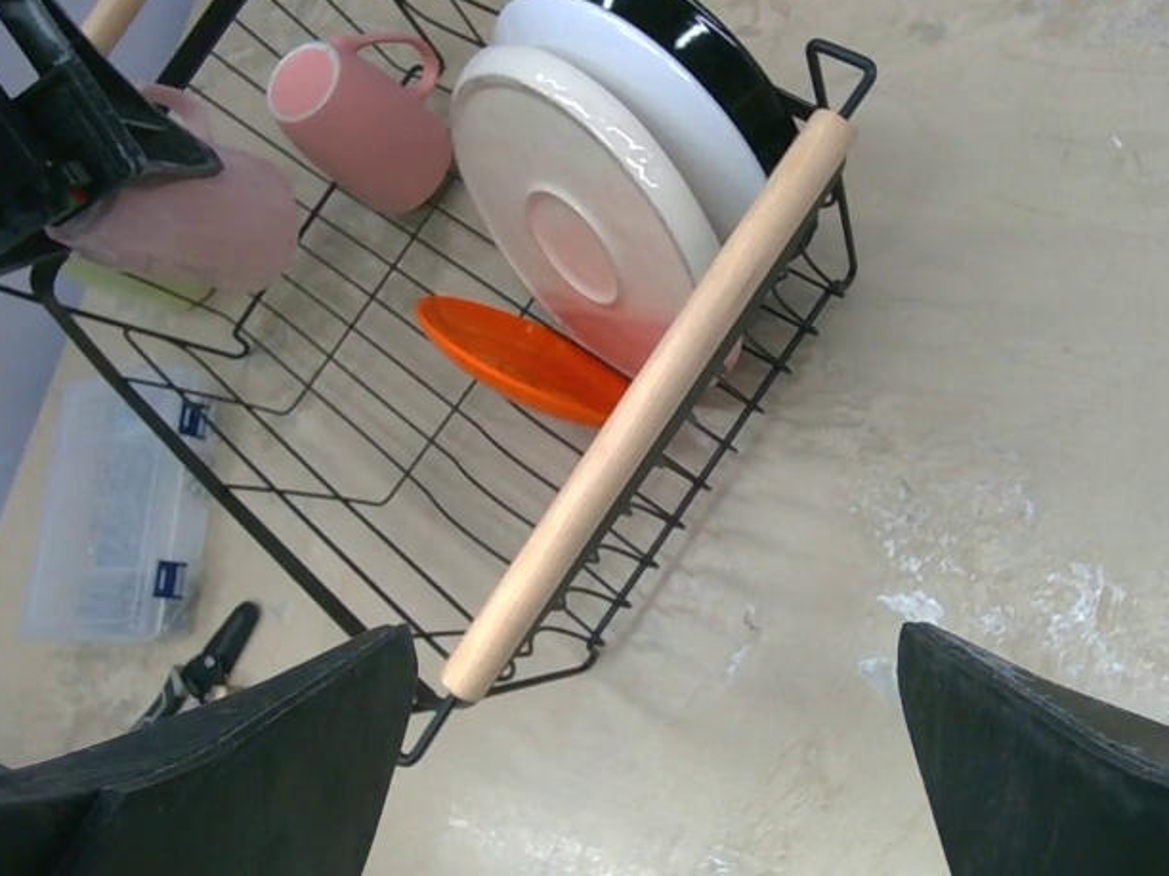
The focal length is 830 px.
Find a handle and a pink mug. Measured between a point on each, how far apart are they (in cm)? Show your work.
Handle: pixel (644, 413), depth ~ 29.6 cm
Pink mug: pixel (358, 121), depth ~ 52.1 cm
Difference across the image ~ 26.5 cm
Depth difference = 52.1 - 29.6 = 22.5 cm
Total distance = sqrt(difference across the image**2 + depth difference**2) = sqrt(26.5**2 + 22.5**2) = 34.8 cm
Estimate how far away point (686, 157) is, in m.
0.357
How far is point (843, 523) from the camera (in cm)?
45.9
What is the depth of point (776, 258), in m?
0.306
